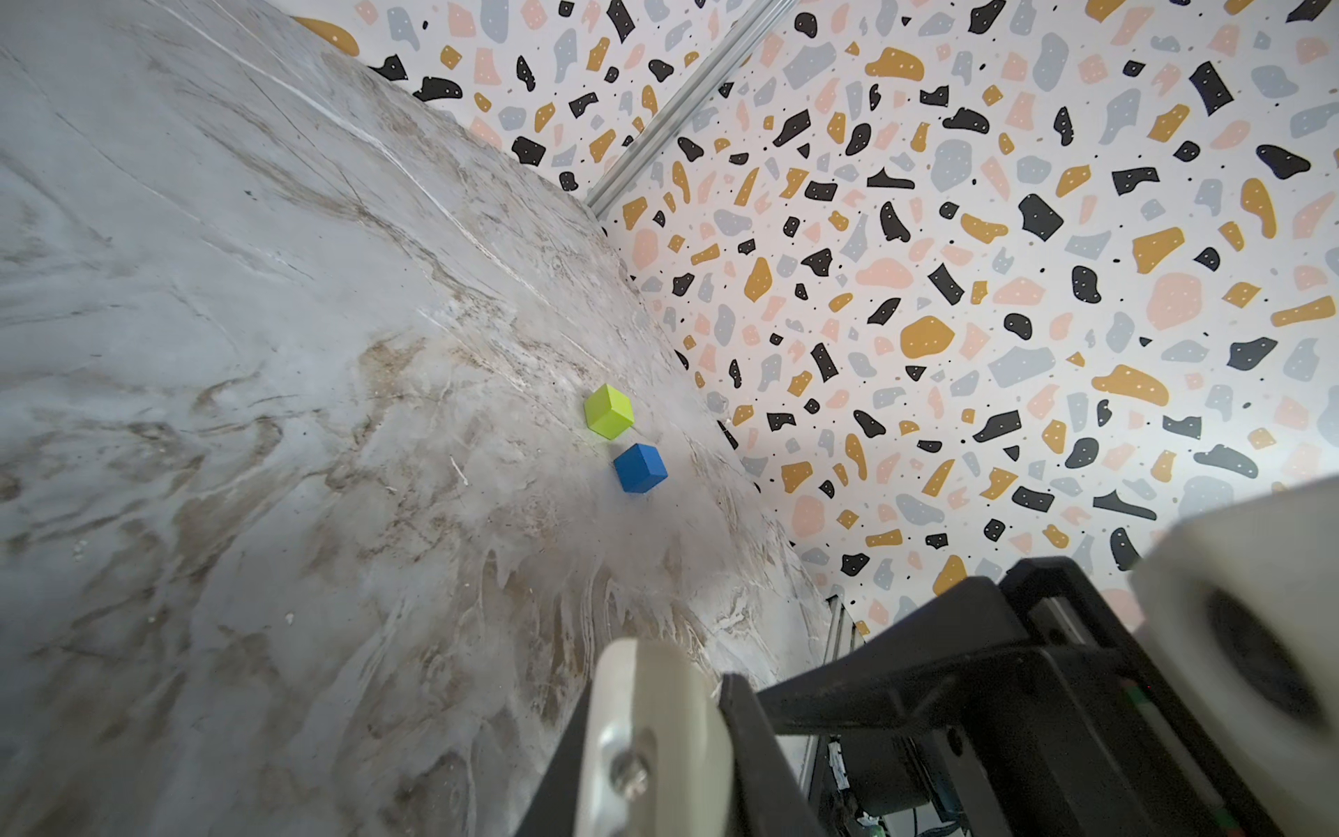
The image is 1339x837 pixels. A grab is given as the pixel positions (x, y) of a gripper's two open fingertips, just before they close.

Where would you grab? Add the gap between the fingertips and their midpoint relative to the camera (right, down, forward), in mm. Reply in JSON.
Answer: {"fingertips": [[605, 458], [660, 492]], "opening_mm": 70, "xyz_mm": [-23, 30, 413]}

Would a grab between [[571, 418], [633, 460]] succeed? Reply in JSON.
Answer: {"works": false, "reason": "slips"}

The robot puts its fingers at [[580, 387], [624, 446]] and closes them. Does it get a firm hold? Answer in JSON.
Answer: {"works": true}

